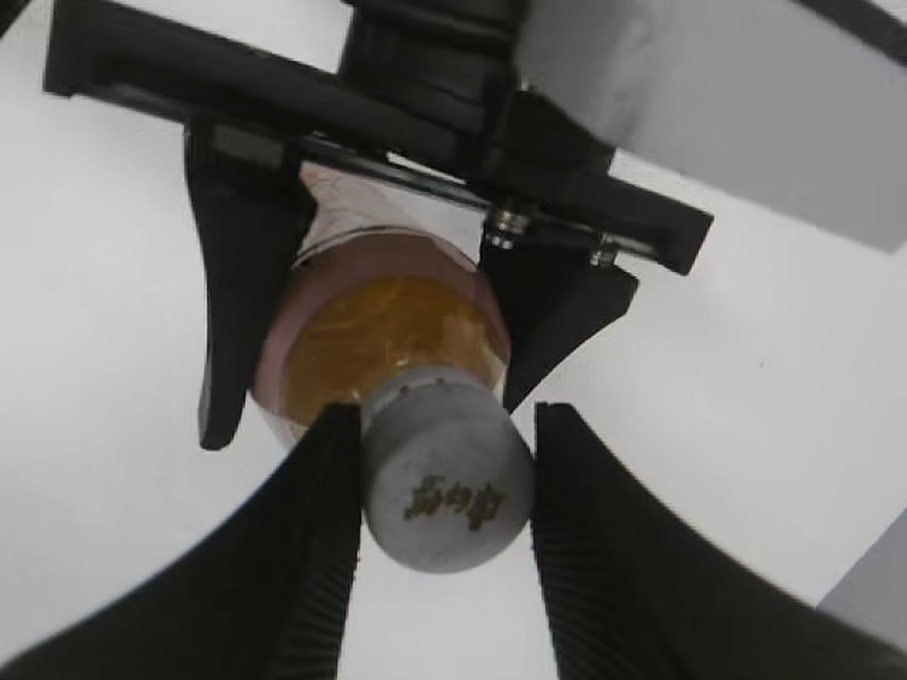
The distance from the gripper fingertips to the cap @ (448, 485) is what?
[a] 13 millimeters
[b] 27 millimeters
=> [a]
